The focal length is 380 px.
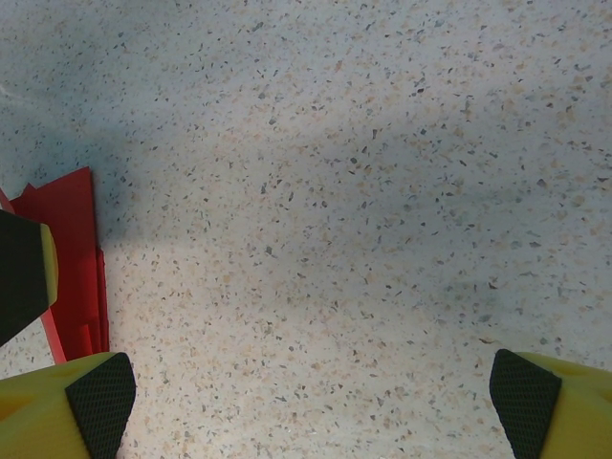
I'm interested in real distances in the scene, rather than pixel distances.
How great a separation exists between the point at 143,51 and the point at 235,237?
0.148 m

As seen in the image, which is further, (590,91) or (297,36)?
(297,36)

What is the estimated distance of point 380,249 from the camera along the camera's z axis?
164 millimetres

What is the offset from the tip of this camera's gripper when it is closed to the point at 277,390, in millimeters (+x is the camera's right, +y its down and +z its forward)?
(-15, 37, 77)

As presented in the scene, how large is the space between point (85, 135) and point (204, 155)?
0.330 ft

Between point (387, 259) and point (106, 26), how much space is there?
0.254 m

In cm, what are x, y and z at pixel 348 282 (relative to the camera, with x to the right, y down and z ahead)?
(1.8, 2.2, 16.7)

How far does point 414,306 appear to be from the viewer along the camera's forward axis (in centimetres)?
15.5

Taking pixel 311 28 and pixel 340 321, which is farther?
pixel 311 28

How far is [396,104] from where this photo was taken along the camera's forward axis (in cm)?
17.3

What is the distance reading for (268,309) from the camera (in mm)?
178

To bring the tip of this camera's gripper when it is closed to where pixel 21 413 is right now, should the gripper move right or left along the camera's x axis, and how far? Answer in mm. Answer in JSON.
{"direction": "left", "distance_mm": 50}

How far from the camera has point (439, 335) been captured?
0.150 meters

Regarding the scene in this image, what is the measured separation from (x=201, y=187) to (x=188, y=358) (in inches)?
3.53

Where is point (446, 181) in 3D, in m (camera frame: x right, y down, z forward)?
(0.059, -0.022, 0.159)

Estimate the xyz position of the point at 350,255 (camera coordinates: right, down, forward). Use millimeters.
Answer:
(19, 10, 169)

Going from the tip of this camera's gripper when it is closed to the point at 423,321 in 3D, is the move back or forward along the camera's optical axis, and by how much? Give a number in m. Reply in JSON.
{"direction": "forward", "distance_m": 0.060}

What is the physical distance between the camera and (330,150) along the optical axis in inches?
7.13

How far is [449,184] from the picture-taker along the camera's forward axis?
15.8cm

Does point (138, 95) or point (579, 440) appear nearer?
point (579, 440)

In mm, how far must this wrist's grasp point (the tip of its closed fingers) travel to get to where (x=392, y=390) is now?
74

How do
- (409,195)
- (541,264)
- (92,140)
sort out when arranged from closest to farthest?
(541,264) → (409,195) → (92,140)

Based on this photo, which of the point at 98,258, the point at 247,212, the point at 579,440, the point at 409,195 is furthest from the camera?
the point at 98,258

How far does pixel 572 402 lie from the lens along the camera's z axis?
0.219 ft

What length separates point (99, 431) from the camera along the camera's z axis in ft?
0.264

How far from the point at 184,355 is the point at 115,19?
0.761 ft

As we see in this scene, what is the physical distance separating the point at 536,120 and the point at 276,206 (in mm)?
119
